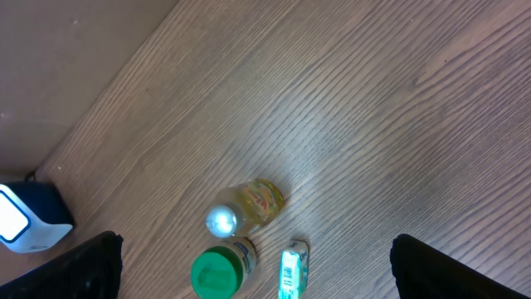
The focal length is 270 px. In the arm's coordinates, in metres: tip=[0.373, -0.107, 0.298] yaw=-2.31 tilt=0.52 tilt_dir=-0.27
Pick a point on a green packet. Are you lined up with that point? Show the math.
Green packet: pixel (294, 262)
Where the gripper would land: (317, 179)
Offset right in the image: about -0.025 m
Offset up in the image: about -0.101 m
Image right, in the arm's axes = (cos(yaw), sin(yaw)) = (cos(-2.31), sin(-2.31)) = (-0.674, -0.739)
Image up, in the arm's axes = (-sin(yaw), cos(yaw)) = (0.739, -0.674)
Move = offset right * image right + offset up * image up = -0.025 * (-0.674, -0.739) + (-0.101) * (0.739, -0.674) = (-0.058, 0.087) m
Target = tip + move = (0.373, -0.107) + (-0.058, 0.087) = (0.315, -0.020) m
Distance to move = sqrt((-0.058)^2 + 0.087^2) = 0.105 m
Lined up (within 0.02 m)? 0.105 >= 0.02, so no
